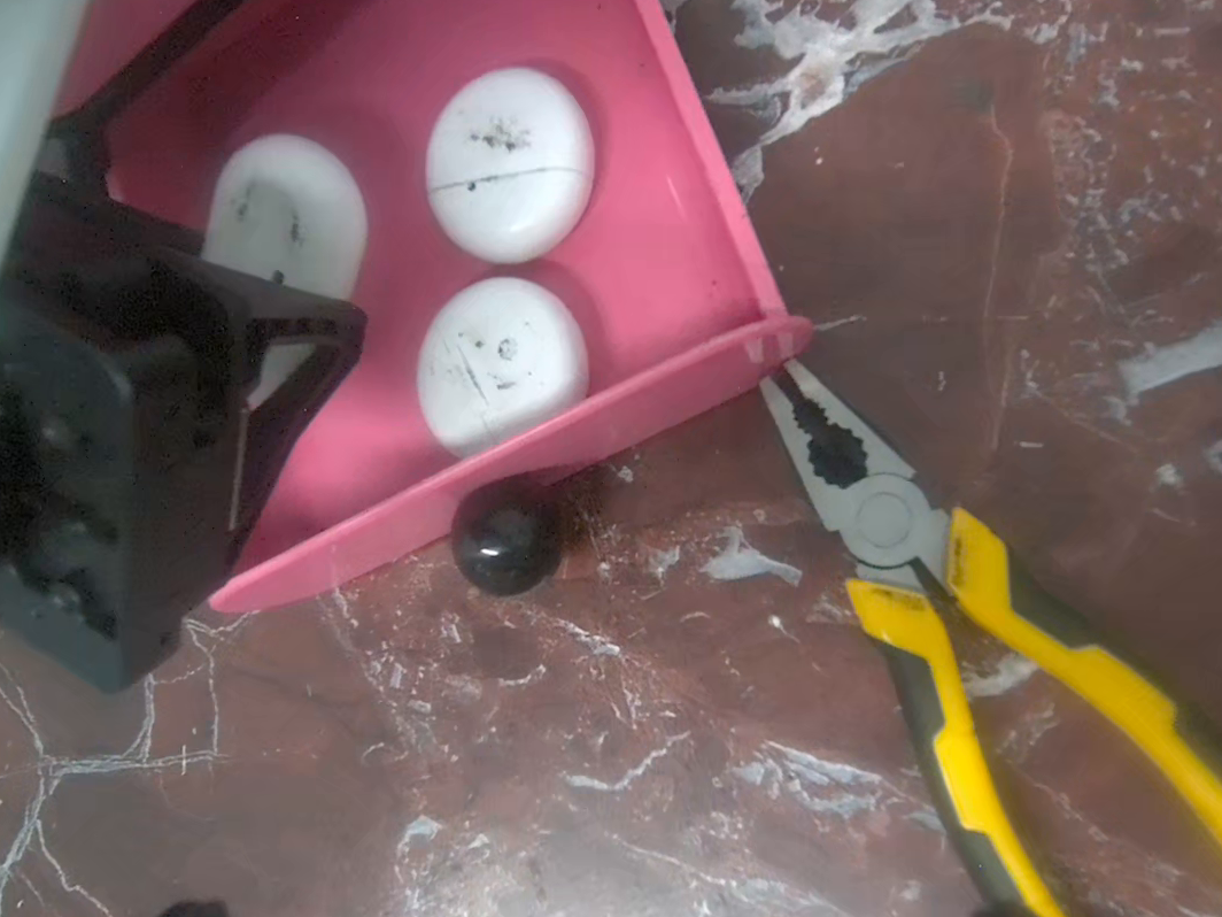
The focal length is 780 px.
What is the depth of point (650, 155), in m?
0.219
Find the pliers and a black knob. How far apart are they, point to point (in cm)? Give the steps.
Pliers: at (927, 554), depth ≈ 18.0 cm
Black knob: at (507, 540), depth ≈ 19.6 cm
Gap in the image plane ≈ 9.9 cm
Depth gap = 19.6 - 18.0 = 1.6 cm
Straight-line distance = sqrt(gap in the image plane^2 + depth gap^2) = sqrt(9.9^2 + 1.6^2) = 10.0 cm
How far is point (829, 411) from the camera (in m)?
0.191
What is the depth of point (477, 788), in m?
0.229
